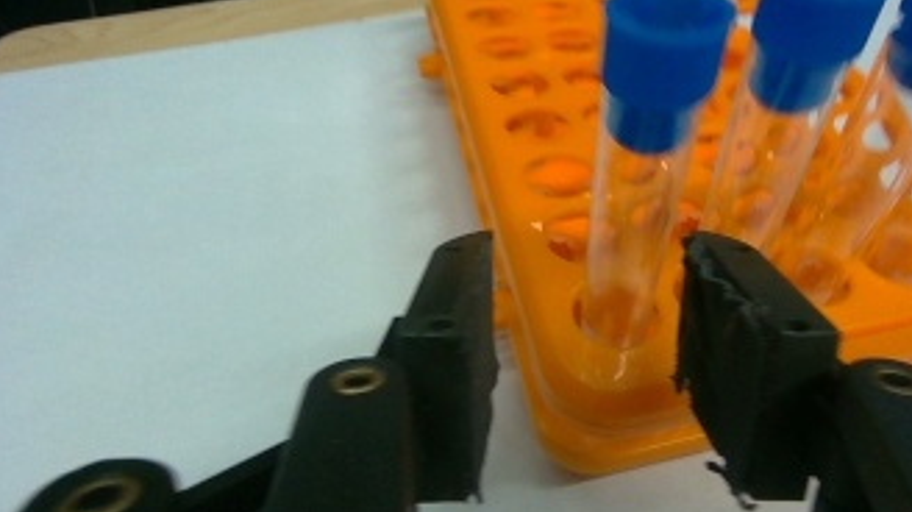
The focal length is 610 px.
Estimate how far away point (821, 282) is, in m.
0.130
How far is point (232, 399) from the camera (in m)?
0.166
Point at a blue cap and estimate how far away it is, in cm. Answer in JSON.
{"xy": [668, 45], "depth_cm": 7.1}
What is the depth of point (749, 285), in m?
0.082
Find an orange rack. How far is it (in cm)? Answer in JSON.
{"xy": [885, 318], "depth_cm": 12.6}
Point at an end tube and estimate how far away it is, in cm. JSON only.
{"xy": [646, 193], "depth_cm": 9.2}
